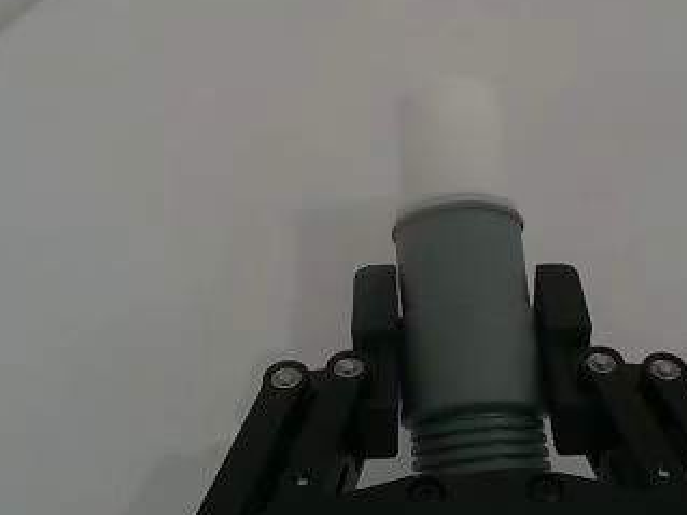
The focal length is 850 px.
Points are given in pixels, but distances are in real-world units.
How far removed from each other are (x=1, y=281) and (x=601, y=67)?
0.166m

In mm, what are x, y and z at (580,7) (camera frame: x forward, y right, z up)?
(228, 66, 70)

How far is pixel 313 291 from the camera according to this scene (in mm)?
222

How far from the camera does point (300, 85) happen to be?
241mm

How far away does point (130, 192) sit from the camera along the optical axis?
23.4 centimetres

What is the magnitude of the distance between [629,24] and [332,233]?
3.96 inches

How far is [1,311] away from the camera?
0.224 metres

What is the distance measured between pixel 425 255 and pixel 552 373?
0.033 meters

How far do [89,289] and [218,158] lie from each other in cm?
4.8

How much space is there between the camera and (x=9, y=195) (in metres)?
0.236

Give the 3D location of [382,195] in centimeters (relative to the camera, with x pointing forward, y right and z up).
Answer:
(23.2, 1.1, 1.7)

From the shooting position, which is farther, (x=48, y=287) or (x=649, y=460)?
(x=48, y=287)

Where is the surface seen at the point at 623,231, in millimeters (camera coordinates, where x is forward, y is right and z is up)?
(200, 68, 6)

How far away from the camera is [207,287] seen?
0.736 ft

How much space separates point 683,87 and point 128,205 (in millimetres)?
152

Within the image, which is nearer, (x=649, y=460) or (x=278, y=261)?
(x=649, y=460)

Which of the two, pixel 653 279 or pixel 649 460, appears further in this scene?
pixel 653 279

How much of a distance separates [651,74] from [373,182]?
8.1 centimetres

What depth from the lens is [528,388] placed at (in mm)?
156

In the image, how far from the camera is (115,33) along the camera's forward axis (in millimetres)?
252

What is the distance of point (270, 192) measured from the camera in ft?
0.764
